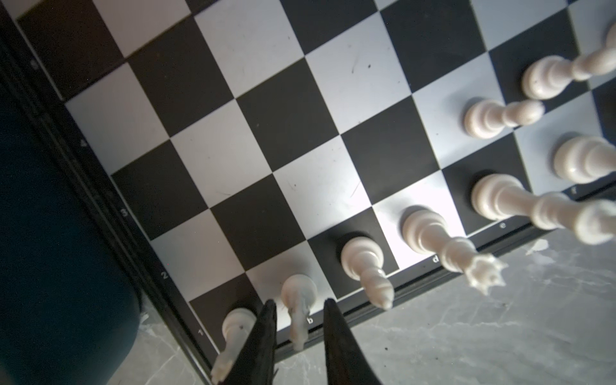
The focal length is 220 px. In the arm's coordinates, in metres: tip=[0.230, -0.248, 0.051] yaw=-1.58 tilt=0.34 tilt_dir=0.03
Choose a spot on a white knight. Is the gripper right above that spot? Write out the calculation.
White knight: at (298, 288)
Where the gripper would land: (298, 313)
Gap right in the image: about 0.000 m
Gap up in the image: about 0.005 m
Image right, in the arm's axes = (cos(yaw), sin(yaw)) = (cos(-1.58), sin(-1.58)) = (-0.009, -1.000)
Image up, in the arm's axes = (-sin(yaw), cos(yaw)) = (1.000, -0.009)
Move = gap right * image right + gap up * image up = 0.000 * (-0.009, -1.000) + 0.005 * (1.000, -0.009) = (0.005, 0.000) m
New position = tip + move = (0.230, -0.248) + (0.005, 0.000) = (0.235, -0.248) m
Length of the move = sqrt(0.005^2 + 0.000^2) = 0.005 m
Lined up (within 0.02 m)? 0.005 < 0.02, so yes
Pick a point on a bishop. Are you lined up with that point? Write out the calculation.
Bishop: at (363, 260)
Where the gripper would land: (298, 313)
Gap right in the image: about 0.028 m
Gap up in the image: about 0.021 m
Image right, in the arm's axes = (cos(yaw), sin(yaw)) = (cos(-1.58), sin(-1.58)) = (-0.009, -1.000)
Image up, in the arm's axes = (-sin(yaw), cos(yaw)) = (1.000, -0.009)
Move = gap right * image right + gap up * image up = 0.028 * (-0.009, -1.000) + 0.021 * (1.000, -0.009) = (0.021, -0.028) m
New position = tip + move = (0.230, -0.248) + (0.021, -0.028) = (0.251, -0.276) m
Length of the move = sqrt(0.021^2 + (-0.028)^2) = 0.035 m
Lined up (within 0.02 m)? 0.035 >= 0.02, so no
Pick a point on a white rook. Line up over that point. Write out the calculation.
White rook: at (238, 325)
Where the gripper would land: (298, 313)
Gap right in the image: about -0.030 m
Gap up in the image: about -0.014 m
Image right, in the arm's axes = (cos(yaw), sin(yaw)) = (cos(-1.58), sin(-1.58)) = (-0.009, -1.000)
Image up, in the arm's axes = (-sin(yaw), cos(yaw)) = (1.000, -0.009)
Move = gap right * image right + gap up * image up = -0.030 * (-0.009, -1.000) + (-0.014) * (1.000, -0.009) = (-0.014, 0.030) m
New position = tip + move = (0.230, -0.248) + (-0.014, 0.030) = (0.216, -0.218) m
Length of the move = sqrt((-0.014)^2 + 0.030^2) = 0.033 m
Lined up to begin with (within 0.02 m)? 0.033 >= 0.02, so no
